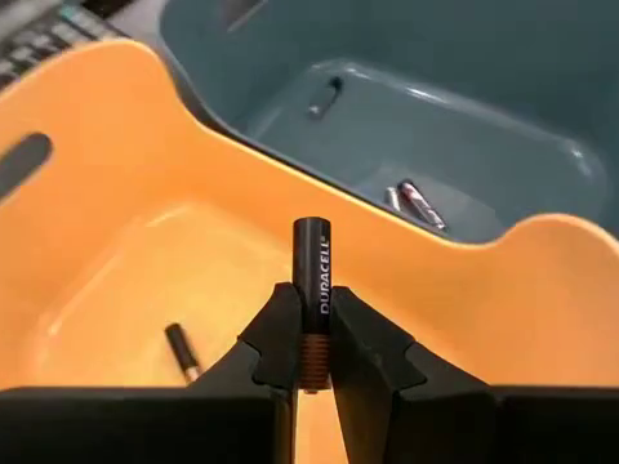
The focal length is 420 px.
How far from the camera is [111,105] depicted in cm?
22.6

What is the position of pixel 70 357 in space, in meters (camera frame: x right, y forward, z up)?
(-0.148, 0.243, -0.078)

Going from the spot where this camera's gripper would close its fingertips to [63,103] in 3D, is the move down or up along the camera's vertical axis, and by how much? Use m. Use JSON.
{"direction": "up", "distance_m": 0.089}

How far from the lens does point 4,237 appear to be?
0.212m

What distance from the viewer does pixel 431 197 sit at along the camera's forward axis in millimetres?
327

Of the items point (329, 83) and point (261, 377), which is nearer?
point (261, 377)

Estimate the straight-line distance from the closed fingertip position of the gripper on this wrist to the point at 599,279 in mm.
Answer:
104

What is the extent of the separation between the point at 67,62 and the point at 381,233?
0.182 metres

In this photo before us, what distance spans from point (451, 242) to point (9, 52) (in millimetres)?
424

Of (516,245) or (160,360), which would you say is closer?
(516,245)

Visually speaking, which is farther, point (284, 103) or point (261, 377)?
point (284, 103)

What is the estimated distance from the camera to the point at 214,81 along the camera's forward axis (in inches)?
10.78

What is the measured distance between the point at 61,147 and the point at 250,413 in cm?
24.0

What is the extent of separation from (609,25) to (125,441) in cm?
33.9

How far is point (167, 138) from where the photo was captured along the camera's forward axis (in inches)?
9.80

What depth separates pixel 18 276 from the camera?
225mm

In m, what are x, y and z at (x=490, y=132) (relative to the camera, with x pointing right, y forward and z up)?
(0.141, 0.341, 0.078)

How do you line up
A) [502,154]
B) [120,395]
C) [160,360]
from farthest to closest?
[502,154]
[160,360]
[120,395]

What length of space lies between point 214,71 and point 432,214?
0.180 m

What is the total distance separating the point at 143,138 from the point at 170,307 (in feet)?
0.354

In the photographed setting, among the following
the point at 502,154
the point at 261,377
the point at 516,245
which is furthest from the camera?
the point at 502,154

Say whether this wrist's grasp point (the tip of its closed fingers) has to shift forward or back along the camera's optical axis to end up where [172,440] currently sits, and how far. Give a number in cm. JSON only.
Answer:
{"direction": "back", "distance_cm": 7.5}

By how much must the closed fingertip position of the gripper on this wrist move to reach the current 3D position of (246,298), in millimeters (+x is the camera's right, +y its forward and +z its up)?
(-40, 153, -22)

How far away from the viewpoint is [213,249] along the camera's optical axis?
0.279m

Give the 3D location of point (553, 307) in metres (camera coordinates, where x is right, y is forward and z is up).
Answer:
(0.093, 0.167, -0.029)

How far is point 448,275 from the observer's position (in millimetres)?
202

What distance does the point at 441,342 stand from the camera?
0.779 feet
